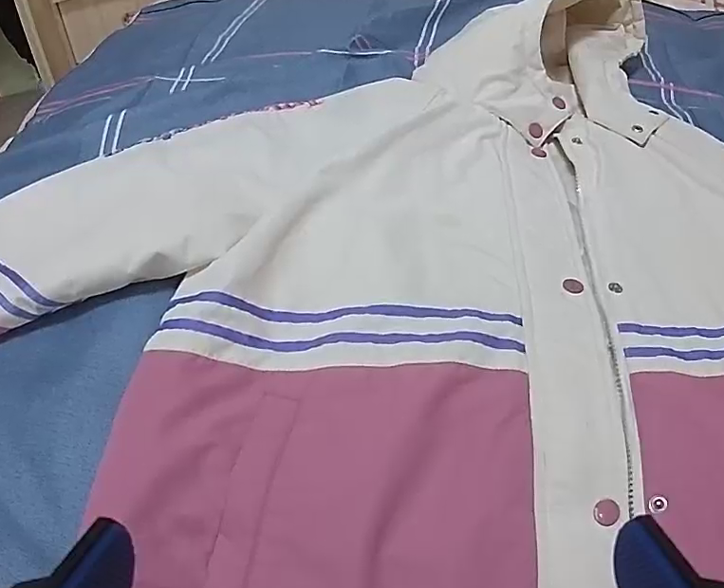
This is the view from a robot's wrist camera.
| nearer to lens (pixel 84,169 / pixel 173,297) | Pixel 173,297. |
| nearer to lens (pixel 548,409 / pixel 190,101) | Pixel 548,409. |
| nearer to lens (pixel 287,252 / pixel 174,568) | Pixel 174,568. |
| pixel 711,65 z-depth | 75 centimeters. |
| pixel 548,409 distance from pixel 174,568 | 25 centimeters. |
